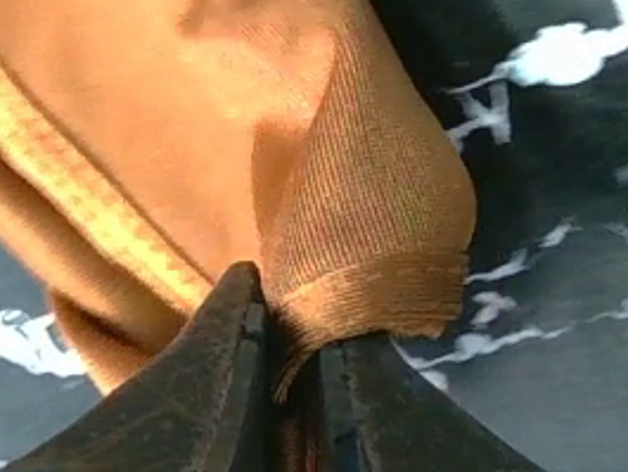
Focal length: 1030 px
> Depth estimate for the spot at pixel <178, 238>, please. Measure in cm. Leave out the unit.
17.3
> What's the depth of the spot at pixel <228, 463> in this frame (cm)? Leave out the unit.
8.2
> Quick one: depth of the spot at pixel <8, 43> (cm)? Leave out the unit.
17.4
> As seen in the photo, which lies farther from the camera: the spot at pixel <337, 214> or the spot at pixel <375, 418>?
spot at pixel <337, 214>
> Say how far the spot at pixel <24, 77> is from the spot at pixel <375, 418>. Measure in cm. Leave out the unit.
10.9
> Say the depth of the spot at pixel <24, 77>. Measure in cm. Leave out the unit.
17.4
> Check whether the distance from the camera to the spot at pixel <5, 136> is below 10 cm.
No.
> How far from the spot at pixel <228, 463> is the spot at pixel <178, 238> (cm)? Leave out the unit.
9.4
